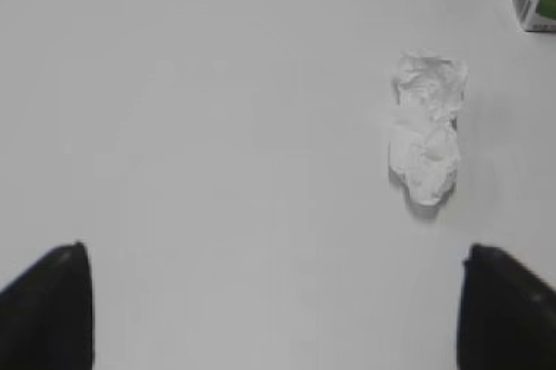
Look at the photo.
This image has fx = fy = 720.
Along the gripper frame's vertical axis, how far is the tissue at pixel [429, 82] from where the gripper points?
6.6 centimetres down
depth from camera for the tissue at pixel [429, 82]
42.3 centimetres
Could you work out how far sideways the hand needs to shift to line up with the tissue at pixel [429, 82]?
9.6 centimetres right
